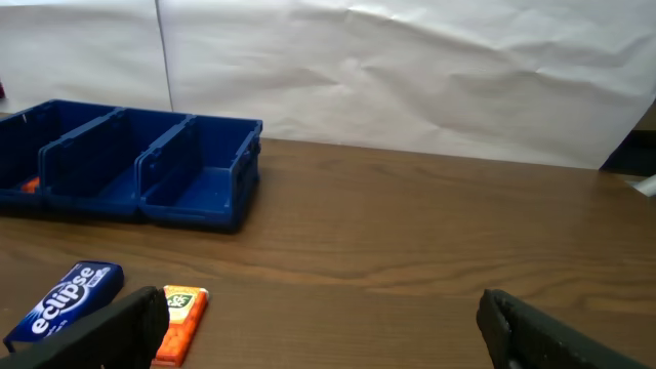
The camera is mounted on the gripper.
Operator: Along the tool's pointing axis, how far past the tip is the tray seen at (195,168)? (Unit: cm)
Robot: 34.4 cm
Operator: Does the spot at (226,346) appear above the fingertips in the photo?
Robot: no
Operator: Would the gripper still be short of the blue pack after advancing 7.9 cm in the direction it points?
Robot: yes
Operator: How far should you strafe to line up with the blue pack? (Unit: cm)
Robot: left 19.9 cm
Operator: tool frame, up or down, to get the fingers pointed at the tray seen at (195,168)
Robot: down
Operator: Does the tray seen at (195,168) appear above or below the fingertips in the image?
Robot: above
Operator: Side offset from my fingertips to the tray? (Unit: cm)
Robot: left 18.8 cm
